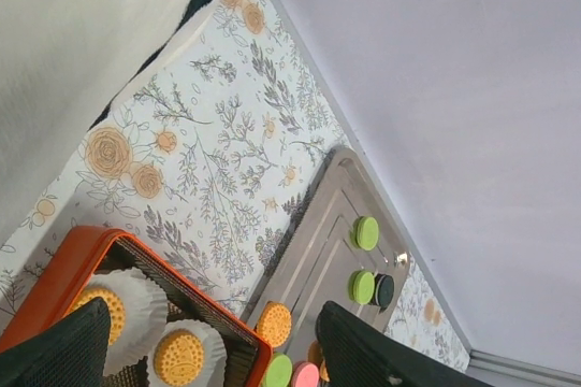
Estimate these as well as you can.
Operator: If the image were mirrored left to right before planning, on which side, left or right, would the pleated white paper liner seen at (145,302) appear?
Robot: right
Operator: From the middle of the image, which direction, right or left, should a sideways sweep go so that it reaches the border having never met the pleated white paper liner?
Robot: right
